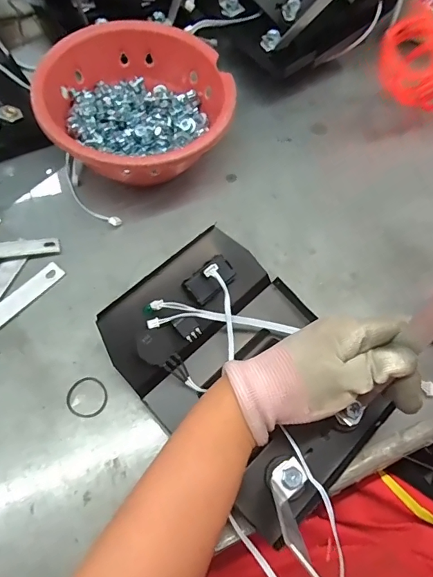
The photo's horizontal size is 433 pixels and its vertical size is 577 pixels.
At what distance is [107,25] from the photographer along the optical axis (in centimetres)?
42.7

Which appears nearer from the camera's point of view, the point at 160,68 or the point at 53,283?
the point at 53,283

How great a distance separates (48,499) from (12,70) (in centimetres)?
42.3

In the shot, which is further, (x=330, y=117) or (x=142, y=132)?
(x=330, y=117)

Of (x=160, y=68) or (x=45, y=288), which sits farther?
(x=160, y=68)

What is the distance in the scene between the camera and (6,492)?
309mm

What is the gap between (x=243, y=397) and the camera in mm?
273

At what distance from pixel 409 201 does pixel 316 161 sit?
0.107m

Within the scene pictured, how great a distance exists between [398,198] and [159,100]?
0.881 feet

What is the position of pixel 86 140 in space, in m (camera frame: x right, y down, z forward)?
(-0.122, -0.139, 0.401)

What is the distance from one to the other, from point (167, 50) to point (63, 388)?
1.132 ft

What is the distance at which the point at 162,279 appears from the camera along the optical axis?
345 millimetres

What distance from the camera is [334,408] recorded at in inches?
10.88

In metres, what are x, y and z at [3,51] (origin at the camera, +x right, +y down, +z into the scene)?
(-0.243, -0.270, 0.488)

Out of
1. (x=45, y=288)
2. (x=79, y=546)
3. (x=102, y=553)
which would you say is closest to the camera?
(x=102, y=553)

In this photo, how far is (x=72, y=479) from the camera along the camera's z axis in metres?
0.316

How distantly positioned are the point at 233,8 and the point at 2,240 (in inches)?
14.10

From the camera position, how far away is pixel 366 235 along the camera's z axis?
43.0cm

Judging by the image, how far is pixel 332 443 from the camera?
33.5 centimetres

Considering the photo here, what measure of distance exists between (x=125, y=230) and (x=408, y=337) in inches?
10.50

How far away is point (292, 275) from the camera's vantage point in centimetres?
40.3

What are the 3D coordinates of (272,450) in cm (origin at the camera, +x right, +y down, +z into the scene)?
(4.2, 12.1, 32.0)

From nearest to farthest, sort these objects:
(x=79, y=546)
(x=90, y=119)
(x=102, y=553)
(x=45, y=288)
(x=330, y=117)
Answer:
(x=102, y=553) < (x=79, y=546) < (x=45, y=288) < (x=90, y=119) < (x=330, y=117)
